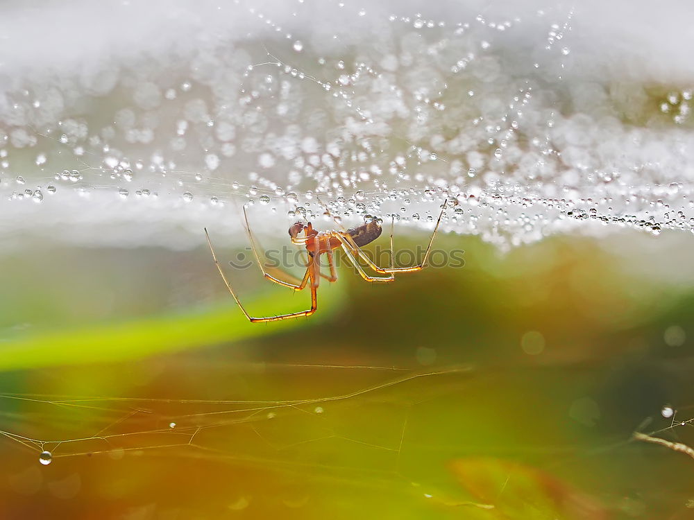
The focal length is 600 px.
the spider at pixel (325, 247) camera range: 1.3 in.
